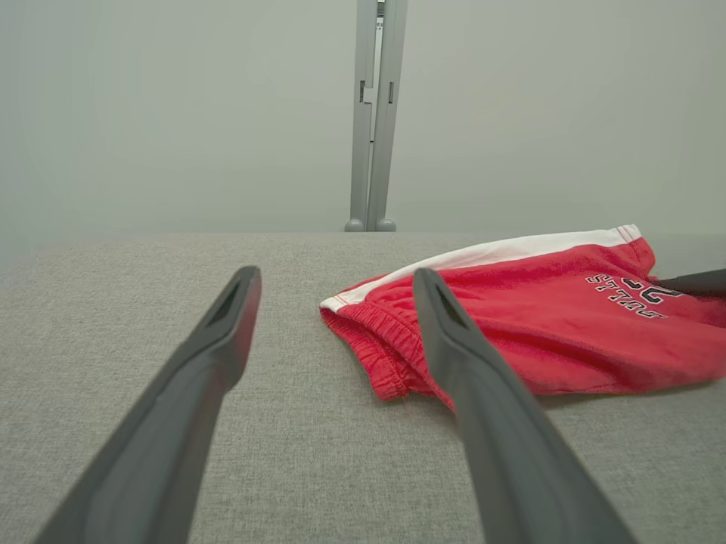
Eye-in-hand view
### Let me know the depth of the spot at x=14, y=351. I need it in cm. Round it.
Depth: 24 cm.

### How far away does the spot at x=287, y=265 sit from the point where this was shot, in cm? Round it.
Roughly 36 cm from the viewpoint.

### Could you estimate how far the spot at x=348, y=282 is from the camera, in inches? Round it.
Approximately 13 in.

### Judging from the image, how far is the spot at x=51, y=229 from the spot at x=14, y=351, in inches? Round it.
24 in

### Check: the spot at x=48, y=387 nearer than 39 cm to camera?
yes

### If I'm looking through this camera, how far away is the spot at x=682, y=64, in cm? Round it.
Depth: 68 cm.

